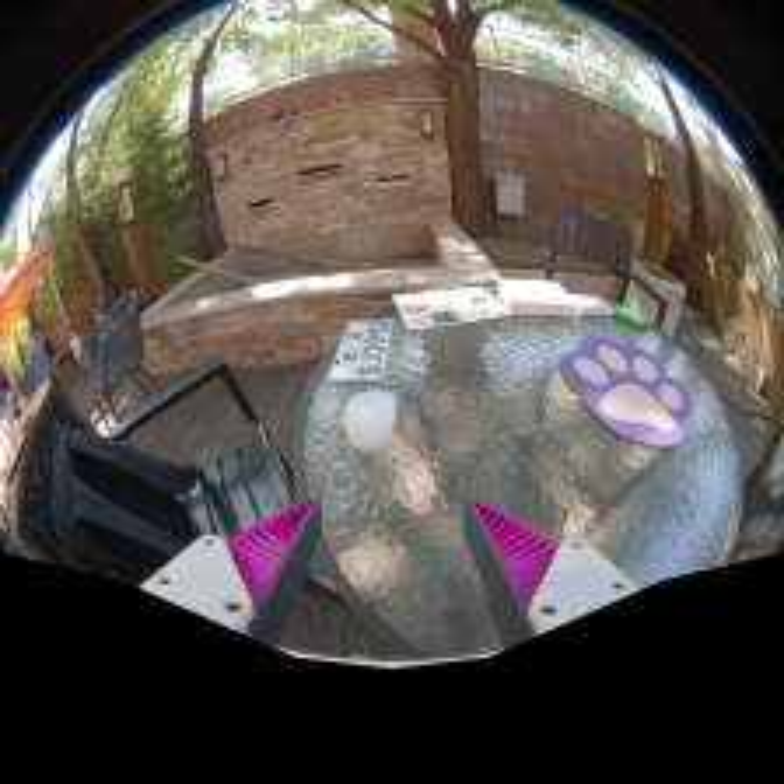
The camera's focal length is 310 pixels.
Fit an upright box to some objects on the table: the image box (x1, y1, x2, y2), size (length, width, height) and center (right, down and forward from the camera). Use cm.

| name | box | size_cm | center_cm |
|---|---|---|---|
| white plastic cup | [343, 388, 396, 452] | [7.3, 5.7, 3.5] | [-2.6, 3.3, 35.9] |

